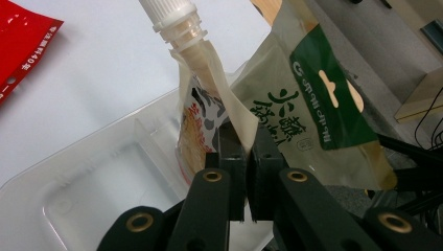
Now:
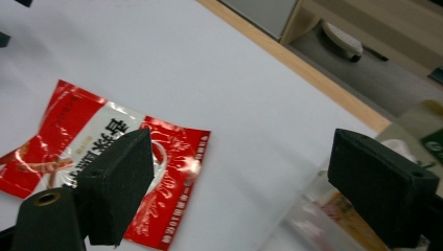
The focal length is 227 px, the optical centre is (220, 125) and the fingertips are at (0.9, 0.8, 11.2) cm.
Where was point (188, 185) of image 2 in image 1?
[11, 83]
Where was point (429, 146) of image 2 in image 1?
[295, 69]
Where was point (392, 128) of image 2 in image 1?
[269, 38]
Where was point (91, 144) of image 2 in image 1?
out of view
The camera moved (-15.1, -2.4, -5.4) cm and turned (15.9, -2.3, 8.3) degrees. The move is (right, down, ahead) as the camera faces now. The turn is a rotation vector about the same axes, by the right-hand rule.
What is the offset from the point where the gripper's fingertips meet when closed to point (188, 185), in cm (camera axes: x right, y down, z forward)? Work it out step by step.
In image 1: (11, 83)
Lens distortion: small
With the camera's turn undone = (11, 83) rotated by (-15.9, 2.3, -8.3) degrees = (27, 176)
Shift in x = 27 - 188 = -161 px
Pixels from centre = 27 - 220 = -193 px
Depth = (focal length * move right - pixels from centre * move ahead) / shift = (227 * (-15.1) - (-193) * (-5.4)) / (-161) = (-3427.7 - 1042.2) / (-161) = -4469.9 / (-161) = 27.8 cm
Right of the camera = (x - centre x) * depth / focal length = (188 - 220) * 27.8 / 227 = -3.9 cm
Down from the camera = (y - centre y) * depth / focal length = (185 - 125) * 27.8 / 227 = 7.3 cm
From the fingertips = (right, down, depth) - fingertips = (-3.9, 7.3, 27.8) - (0.9, 0.8, 11.2) = (-4.8, 6.5, 16.6) cm
Would closing now pinch that exact spot? no
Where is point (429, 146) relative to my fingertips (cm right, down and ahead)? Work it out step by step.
In image 1: (295, 69)
Lens distortion: small
With the camera's turn undone = (295, 69) rotated by (-15.9, 2.3, -8.3) degrees = (298, 122)
Shift in x = 298 - 429 = -131 px
Pixels from centre = 298 - 220 = 78 px
Depth = (focal length * move right - pixels from centre * move ahead) / shift = (227 * (-15.1) - 78 * (-5.4)) / (-131) = (-3427.7 - (-421.2)) / (-131) = -3006.5 / (-131) = 23.0 cm
Right of the camera: about 21.4 cm
Down from the camera: about 2.2 cm
From the fingertips = (right, down, depth) - fingertips = (21.4, 2.2, 23.0) - (0.9, 0.8, 11.2) = (20.5, 1.4, 11.8) cm
Would closing now pinch that exact spot? no
